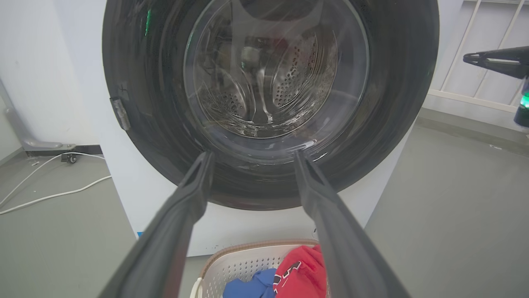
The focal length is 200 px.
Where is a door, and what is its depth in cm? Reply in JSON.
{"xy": [253, 154], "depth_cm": 40.9}
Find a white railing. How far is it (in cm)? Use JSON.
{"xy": [466, 99], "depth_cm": 136.1}
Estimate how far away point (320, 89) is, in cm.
39.0
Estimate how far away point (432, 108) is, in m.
1.516
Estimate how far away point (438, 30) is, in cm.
28.2
